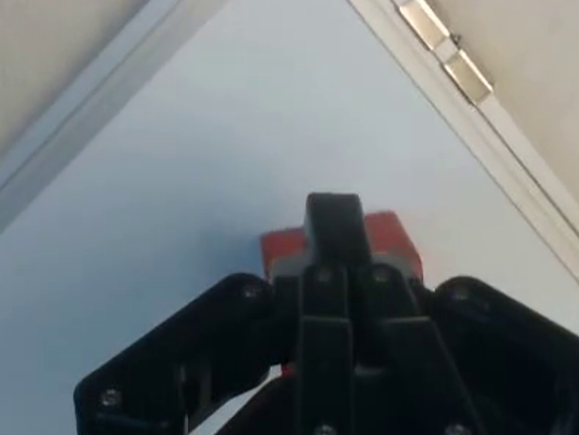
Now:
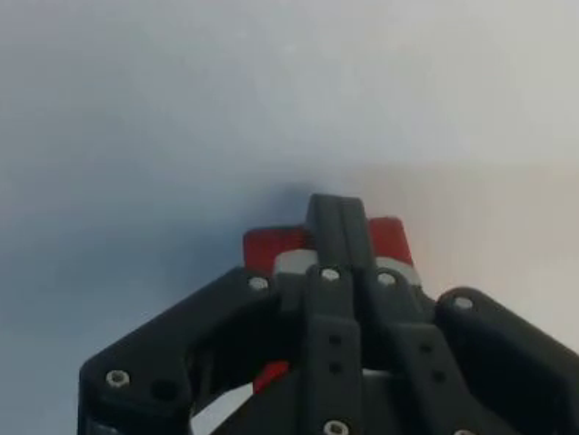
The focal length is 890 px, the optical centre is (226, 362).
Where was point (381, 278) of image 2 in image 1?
moved
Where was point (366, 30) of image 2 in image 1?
hidden
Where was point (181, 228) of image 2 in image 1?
hidden
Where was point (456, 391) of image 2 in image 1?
moved
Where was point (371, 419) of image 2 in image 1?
moved
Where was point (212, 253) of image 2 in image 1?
out of view
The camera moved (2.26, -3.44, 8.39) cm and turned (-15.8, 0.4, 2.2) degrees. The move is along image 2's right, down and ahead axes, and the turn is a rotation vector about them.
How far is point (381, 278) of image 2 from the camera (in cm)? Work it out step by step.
In image 1: it moved, so can't triangulate
Depth by eye ≈ 18.4 cm
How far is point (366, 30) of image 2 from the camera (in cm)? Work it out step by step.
In image 1: hidden, so can't triangulate
Depth by eye ≈ 23.5 cm
